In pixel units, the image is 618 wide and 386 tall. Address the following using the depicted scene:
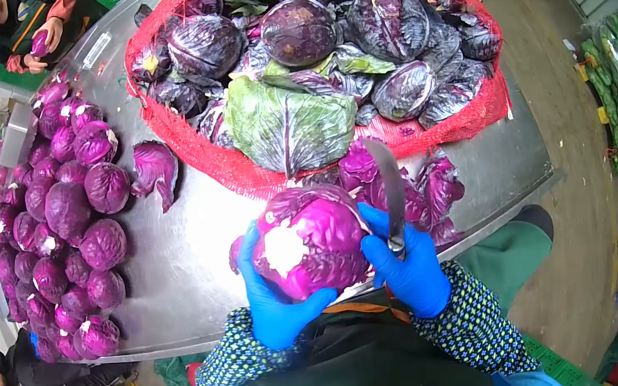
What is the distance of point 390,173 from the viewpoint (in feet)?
0.570

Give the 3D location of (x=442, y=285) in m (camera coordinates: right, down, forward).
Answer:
(0.140, 0.094, 0.229)

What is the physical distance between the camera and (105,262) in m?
0.422

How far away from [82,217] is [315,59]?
544 millimetres

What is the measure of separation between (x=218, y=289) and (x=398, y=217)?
42.1 centimetres

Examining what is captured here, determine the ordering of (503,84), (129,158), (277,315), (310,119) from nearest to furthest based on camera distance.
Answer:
(277,315)
(310,119)
(503,84)
(129,158)

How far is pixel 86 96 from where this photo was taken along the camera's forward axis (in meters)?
0.560

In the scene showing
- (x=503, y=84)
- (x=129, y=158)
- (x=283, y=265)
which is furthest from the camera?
(x=129, y=158)

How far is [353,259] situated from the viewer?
0.727ft

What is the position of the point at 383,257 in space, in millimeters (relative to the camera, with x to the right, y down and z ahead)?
(67, 57, 221)

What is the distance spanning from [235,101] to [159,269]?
1.376ft

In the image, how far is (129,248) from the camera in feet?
1.695

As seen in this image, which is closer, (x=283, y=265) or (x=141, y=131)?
(x=283, y=265)

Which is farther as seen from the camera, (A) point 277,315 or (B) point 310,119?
(B) point 310,119

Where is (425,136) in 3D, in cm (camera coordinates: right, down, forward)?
(18.9, -9.1, 38.2)

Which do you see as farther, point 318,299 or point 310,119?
point 310,119

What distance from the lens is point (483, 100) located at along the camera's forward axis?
35.4 cm

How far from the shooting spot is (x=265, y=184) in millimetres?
434

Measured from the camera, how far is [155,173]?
20.23 inches

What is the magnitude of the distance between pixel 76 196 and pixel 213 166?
0.326 metres

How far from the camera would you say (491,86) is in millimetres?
372

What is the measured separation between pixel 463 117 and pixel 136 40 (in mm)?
567

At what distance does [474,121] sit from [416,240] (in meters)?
0.279
